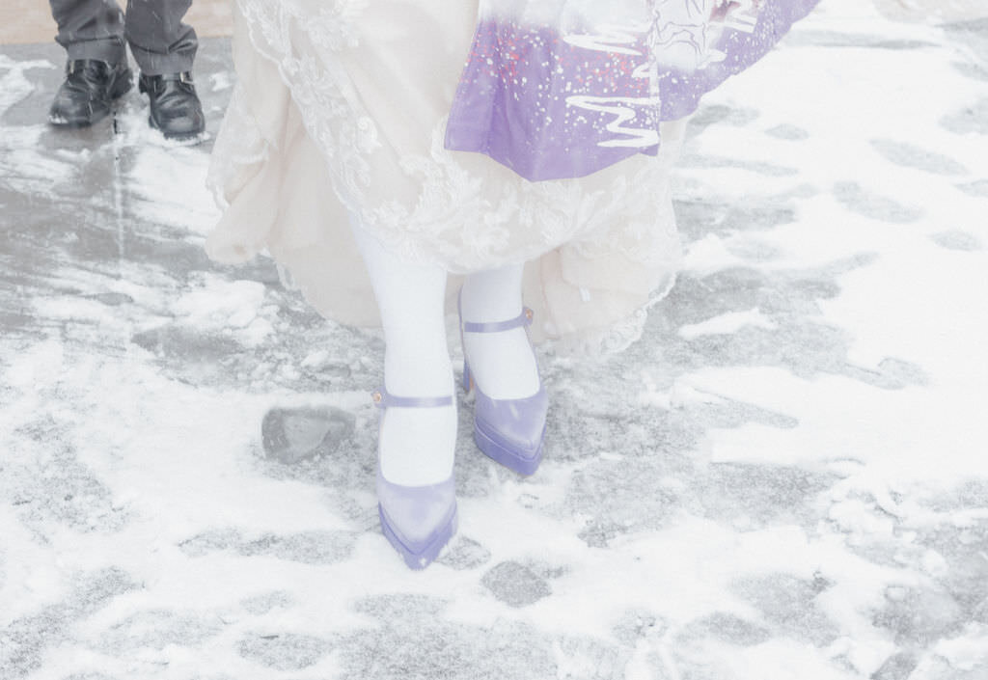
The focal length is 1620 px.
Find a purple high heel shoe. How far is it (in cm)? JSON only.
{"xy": [416, 505], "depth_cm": 185.8}
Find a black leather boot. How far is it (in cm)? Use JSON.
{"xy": [88, 92], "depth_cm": 277.5}
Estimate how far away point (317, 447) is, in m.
2.037
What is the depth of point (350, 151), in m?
1.652
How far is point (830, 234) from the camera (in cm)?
252.8
